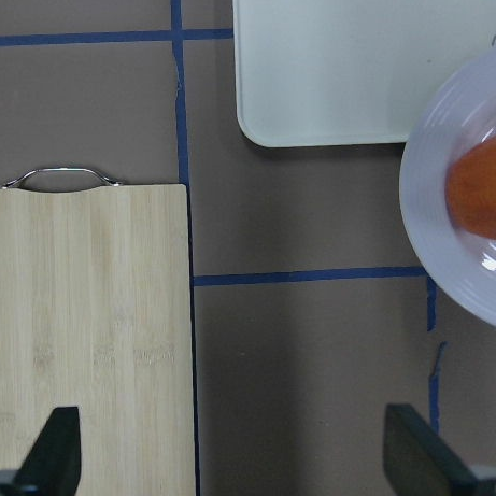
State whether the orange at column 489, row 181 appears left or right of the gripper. right
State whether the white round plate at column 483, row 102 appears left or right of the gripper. right
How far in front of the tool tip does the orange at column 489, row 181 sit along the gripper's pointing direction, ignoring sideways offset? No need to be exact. 189 mm
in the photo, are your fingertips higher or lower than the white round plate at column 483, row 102 lower
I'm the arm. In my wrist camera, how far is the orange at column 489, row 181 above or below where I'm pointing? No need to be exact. 77 mm up
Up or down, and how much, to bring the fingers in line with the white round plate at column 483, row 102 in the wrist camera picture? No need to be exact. 136 mm up
